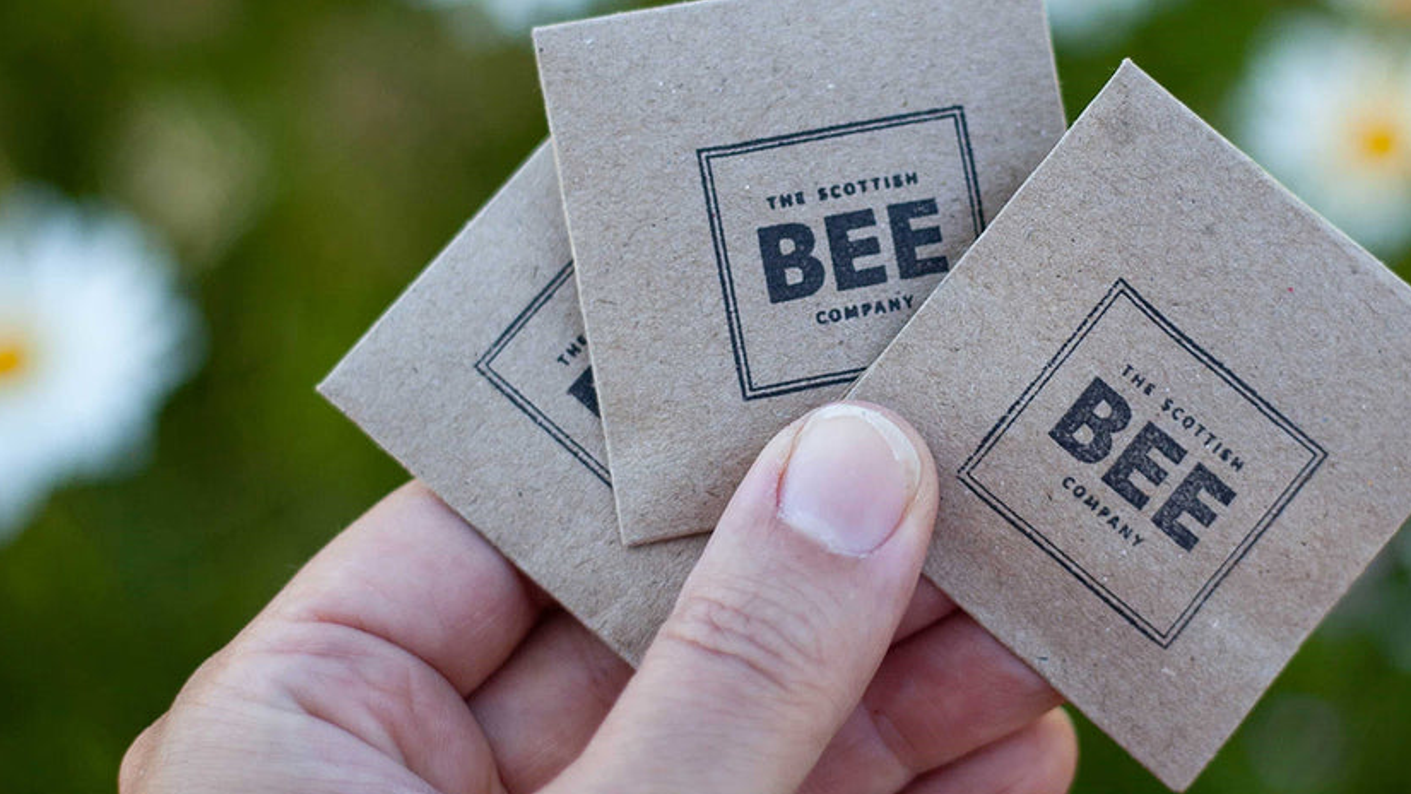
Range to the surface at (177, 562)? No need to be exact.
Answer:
about 32 cm
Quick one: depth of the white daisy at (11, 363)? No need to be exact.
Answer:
about 32 cm
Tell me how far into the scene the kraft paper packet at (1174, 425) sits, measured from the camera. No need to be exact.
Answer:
about 24 cm
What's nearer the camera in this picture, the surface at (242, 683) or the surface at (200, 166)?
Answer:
the surface at (242, 683)
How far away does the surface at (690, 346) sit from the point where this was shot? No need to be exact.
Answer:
about 24 cm
